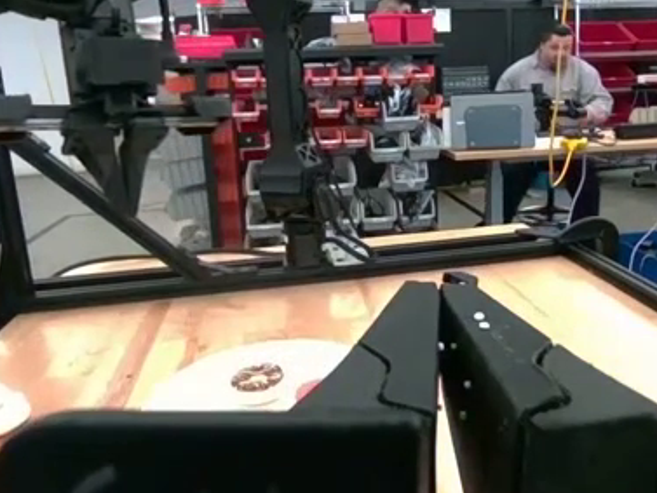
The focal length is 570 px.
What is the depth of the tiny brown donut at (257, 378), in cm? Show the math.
Real size: about 4.4 cm
Opposite edges: (232, 377), (283, 377)
Size in pixels = 283 - 232 = 51 px
Depth = focal length * real size / size in pixels = 570 * 4.4 / 51 = 49.2 cm
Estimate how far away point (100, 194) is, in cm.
65.9
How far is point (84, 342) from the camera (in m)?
0.584
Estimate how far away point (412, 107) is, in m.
2.220
